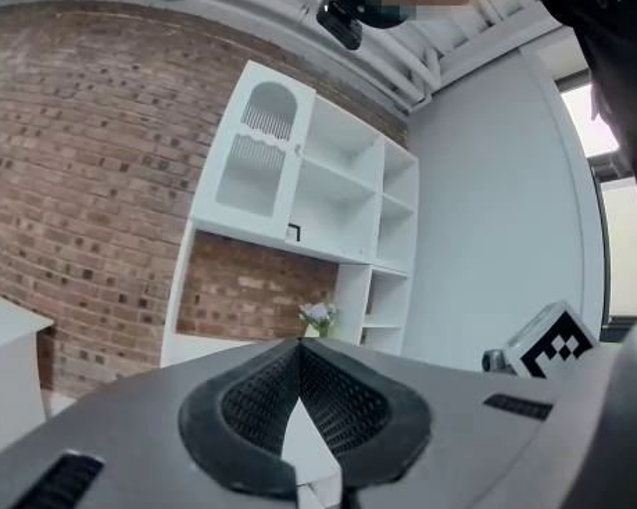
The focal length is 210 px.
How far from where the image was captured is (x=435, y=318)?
1.178m

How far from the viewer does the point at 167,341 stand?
0.487 metres

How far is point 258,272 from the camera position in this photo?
918mm

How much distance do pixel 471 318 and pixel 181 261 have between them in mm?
1334

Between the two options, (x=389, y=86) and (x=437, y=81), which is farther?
(x=389, y=86)

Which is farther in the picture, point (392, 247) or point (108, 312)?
point (392, 247)

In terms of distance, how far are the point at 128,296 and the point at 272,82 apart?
1.011 meters

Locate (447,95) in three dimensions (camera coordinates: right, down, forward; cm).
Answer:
(103.3, -119.2, 122.5)

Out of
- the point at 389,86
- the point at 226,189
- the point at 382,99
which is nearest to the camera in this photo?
the point at 226,189

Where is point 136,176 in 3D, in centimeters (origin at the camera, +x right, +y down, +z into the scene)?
(-74.3, -30.7, 63.7)

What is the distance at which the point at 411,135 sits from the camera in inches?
59.68

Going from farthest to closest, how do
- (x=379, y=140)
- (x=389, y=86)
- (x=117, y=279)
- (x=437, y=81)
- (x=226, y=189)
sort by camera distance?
1. (x=389, y=86)
2. (x=437, y=81)
3. (x=379, y=140)
4. (x=117, y=279)
5. (x=226, y=189)

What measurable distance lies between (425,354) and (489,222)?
0.840 metres

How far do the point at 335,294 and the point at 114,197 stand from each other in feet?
3.536

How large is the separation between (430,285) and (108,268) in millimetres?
1653

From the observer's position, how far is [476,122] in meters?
1.049

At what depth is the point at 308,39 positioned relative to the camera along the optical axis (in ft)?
2.903

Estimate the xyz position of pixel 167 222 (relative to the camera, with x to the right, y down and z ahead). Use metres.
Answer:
(-0.613, -0.120, 0.716)

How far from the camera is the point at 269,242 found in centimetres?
74.0

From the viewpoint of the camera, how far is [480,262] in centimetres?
100.7

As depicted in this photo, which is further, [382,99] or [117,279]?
[382,99]

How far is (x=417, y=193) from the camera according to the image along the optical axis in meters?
1.054

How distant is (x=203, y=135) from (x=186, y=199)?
316mm
